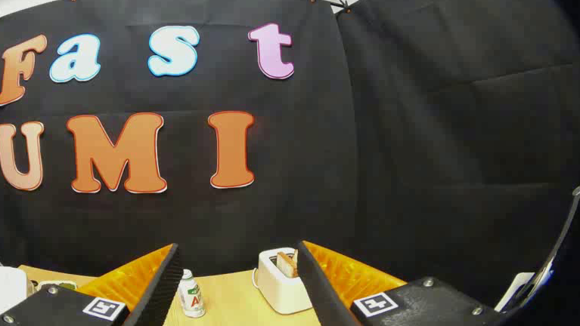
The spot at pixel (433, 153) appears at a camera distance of 0.742 m.
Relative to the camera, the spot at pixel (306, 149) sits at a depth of 0.962 m.
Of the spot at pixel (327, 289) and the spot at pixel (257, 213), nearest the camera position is the spot at pixel (327, 289).
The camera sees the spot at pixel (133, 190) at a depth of 0.691 m.
